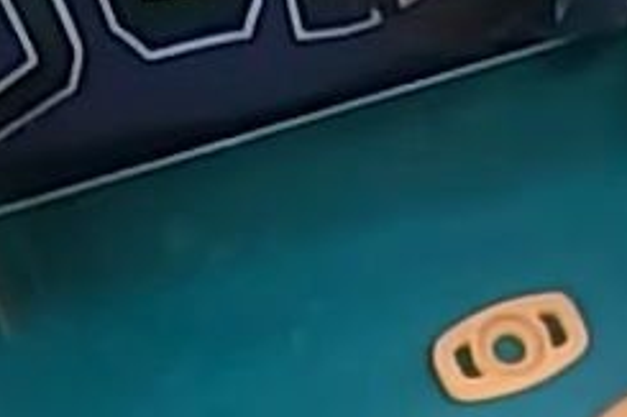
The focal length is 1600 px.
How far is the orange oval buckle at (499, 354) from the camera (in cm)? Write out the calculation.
Edge pixels: (433, 372), (586, 322)
True size: about 3.4 cm
Apparent size = sqrt((586 - 433)^2 + (372 - 322)^2) = 161 px
Depth = focal length * true size / apparent size = 1600 * 3.4 / 161 = 33.8 cm
